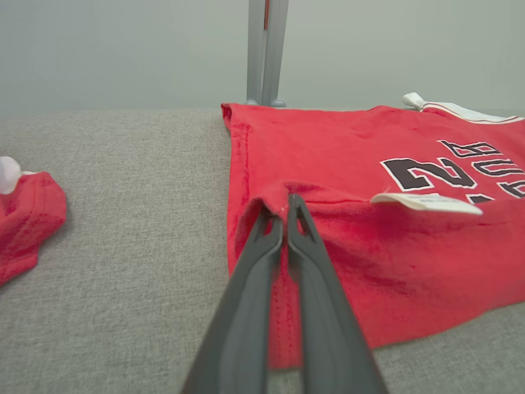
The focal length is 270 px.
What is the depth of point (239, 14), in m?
0.514
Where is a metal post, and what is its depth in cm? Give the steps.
Position in the image: (263, 52)
Edge pixels: (247, 52), (282, 53)
Apparent size = √((282 - 247)² + (53 - 52)²) = 35 px
Actual size ≈ 7.7 cm
Depth = focal length × actual size / apparent size = 270 × 7.7 / 35 = 59.4 cm
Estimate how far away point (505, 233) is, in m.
0.172
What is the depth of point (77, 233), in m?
0.160
